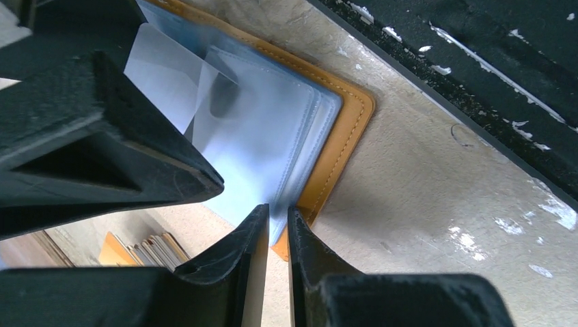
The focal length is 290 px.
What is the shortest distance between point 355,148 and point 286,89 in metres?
0.039

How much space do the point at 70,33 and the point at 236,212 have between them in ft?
0.352

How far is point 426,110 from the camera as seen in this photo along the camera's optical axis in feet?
0.355

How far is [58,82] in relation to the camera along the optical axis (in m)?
0.061

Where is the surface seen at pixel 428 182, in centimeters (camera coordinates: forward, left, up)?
(11.7, -5.6, -0.8)

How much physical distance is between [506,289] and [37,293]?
0.148 metres

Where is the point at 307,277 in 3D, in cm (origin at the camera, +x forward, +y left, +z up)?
(6.5, -0.4, -2.6)

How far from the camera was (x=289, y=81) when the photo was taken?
0.125m

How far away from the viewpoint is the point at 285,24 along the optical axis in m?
0.123

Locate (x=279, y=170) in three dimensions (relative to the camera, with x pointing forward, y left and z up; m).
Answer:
(0.142, 0.004, -0.003)

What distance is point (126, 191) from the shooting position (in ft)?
0.320

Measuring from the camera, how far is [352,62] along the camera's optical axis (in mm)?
115

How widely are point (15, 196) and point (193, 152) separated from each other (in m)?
0.049

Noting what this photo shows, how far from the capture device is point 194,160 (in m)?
0.103

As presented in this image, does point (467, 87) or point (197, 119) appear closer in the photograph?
point (467, 87)

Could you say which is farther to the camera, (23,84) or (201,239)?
(201,239)

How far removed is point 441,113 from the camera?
10.6 cm

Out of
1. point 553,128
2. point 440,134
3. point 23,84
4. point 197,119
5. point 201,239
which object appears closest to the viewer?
point 23,84

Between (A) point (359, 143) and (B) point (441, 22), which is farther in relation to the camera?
(A) point (359, 143)

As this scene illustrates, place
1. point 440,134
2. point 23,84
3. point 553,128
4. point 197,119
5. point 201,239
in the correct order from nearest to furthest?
point 23,84
point 553,128
point 440,134
point 197,119
point 201,239

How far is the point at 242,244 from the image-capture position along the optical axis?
0.306ft

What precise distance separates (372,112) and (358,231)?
0.192 feet
